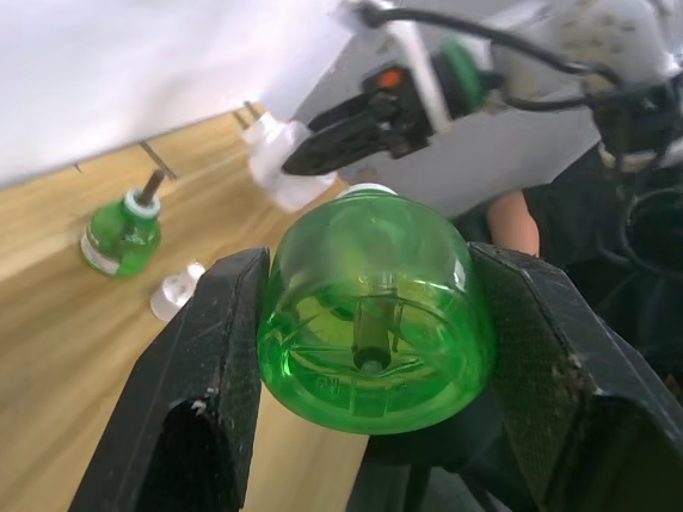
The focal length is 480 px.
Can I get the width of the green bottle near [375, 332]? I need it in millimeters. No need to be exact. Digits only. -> 41
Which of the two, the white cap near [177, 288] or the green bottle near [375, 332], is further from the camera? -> white cap
